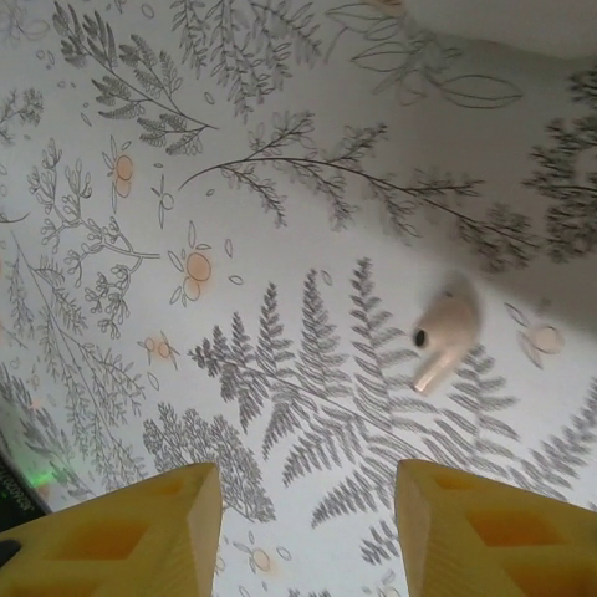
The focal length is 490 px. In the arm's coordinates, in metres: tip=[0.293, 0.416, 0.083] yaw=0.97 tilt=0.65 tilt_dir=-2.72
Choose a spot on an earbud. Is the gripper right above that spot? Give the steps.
Earbud: at (447, 333)
Spot straight below the gripper: (423, 392)
Error right in the image ≈ 0.009 m
Error up in the image ≈ 0.019 m
Image right, in the arm's axes = (cos(yaw), sin(yaw)) = (cos(0.97), sin(0.97)) = (0.565, 0.825)
Image up, in the arm's axes = (-sin(yaw), cos(yaw)) = (-0.825, 0.565)
Move = error right × image right + error up × image up = 0.009 × (0.565, 0.825) + 0.019 × (-0.825, 0.565) = (-0.011, 0.018) m
Goal = tip + move = (0.293, 0.416) + (-0.011, 0.018) = (0.282, 0.434) m
Distance to move = √((-0.011)² + 0.018²) = 0.021 m
Lined up (within 0.02 m)? 0.021 ≥ 0.02, so no
